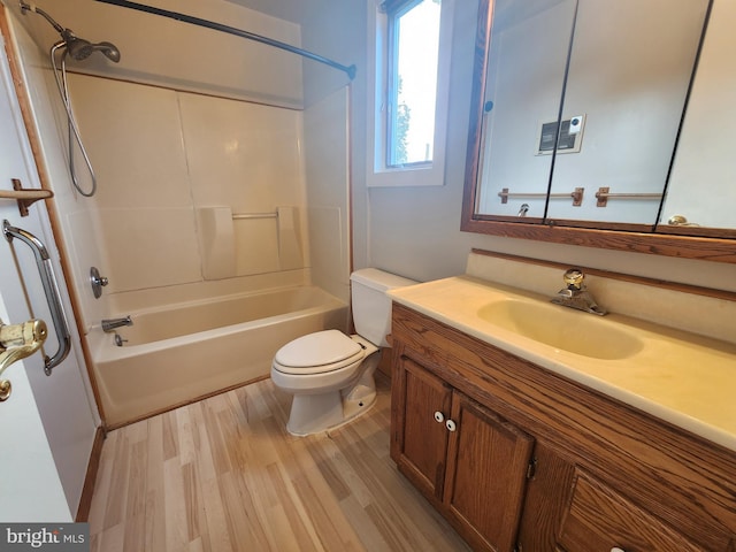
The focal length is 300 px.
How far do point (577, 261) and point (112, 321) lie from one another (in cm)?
236

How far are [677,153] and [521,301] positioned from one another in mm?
550

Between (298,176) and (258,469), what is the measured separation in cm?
206

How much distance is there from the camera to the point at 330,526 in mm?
1106

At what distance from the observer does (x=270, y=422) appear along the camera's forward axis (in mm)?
1592

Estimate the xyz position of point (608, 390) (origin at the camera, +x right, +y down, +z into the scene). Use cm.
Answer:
(45, 21, 56)

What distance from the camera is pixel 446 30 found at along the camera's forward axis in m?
1.22

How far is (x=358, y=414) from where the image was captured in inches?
64.8

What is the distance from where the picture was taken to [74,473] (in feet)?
3.63

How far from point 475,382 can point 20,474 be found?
3.28ft

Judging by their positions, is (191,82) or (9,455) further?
(191,82)

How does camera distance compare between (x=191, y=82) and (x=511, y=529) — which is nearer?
(x=511, y=529)

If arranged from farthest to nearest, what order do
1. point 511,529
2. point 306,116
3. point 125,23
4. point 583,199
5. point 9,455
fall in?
point 306,116
point 125,23
point 583,199
point 511,529
point 9,455

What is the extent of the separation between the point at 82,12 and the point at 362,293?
222 cm

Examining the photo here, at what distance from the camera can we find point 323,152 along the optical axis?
86.6 inches

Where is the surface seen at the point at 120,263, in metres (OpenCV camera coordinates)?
(-1.64, -0.08, 1.99)

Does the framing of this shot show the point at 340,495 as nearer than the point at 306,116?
Yes

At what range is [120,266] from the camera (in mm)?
1993

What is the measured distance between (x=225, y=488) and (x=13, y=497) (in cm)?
84

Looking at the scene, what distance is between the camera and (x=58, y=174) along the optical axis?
145 cm

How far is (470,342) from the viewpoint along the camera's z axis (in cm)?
83

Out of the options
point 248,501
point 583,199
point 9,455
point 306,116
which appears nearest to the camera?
point 9,455

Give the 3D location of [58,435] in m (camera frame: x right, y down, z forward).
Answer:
(-1.05, 0.54, 1.02)
